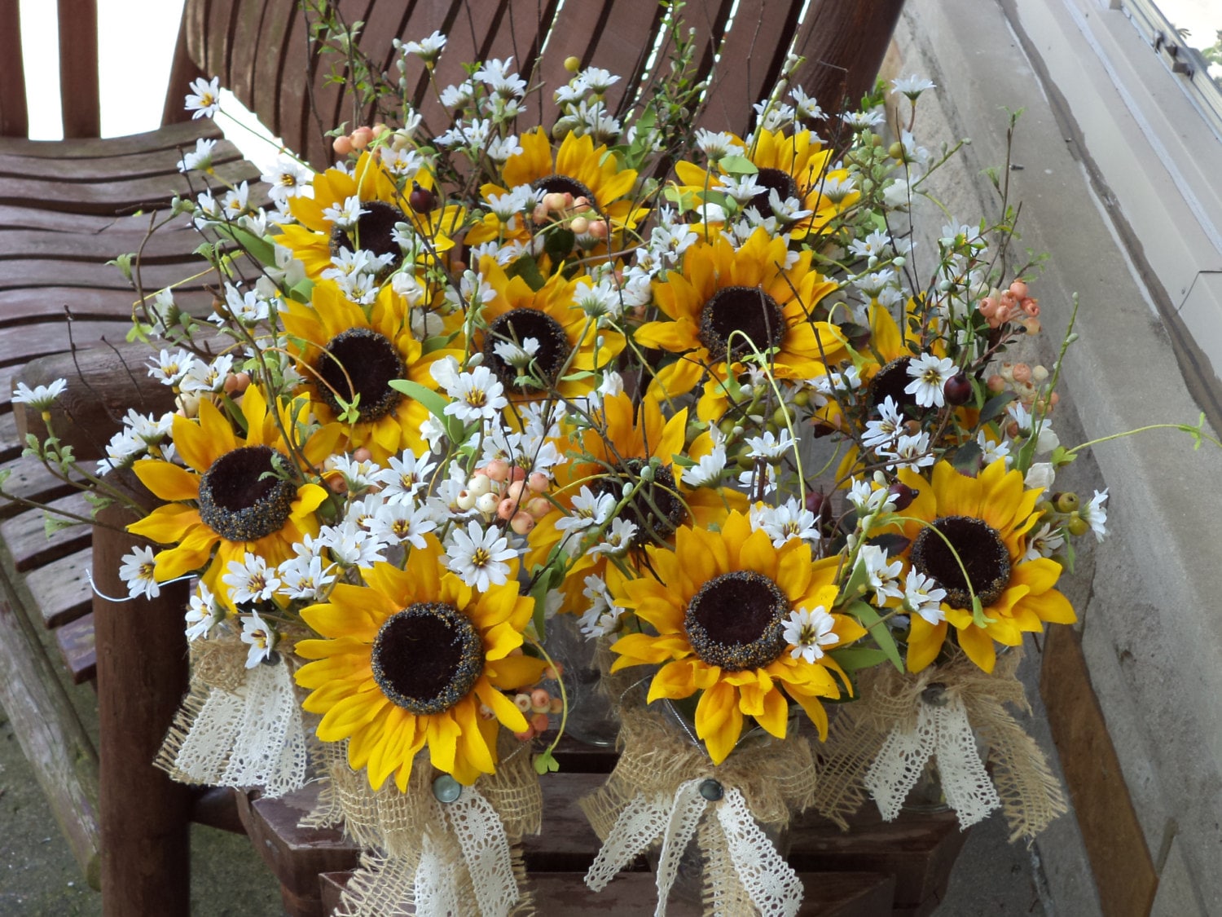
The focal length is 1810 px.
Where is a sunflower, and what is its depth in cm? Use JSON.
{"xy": [736, 630], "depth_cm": 91.2}
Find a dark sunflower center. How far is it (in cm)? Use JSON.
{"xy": [427, 658], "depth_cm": 91.4}
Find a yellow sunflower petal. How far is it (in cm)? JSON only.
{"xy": [718, 720], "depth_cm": 90.6}
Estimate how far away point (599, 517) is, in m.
0.921
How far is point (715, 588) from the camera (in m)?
0.921
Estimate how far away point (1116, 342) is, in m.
1.464
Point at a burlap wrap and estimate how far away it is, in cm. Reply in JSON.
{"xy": [985, 719], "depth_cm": 102.9}
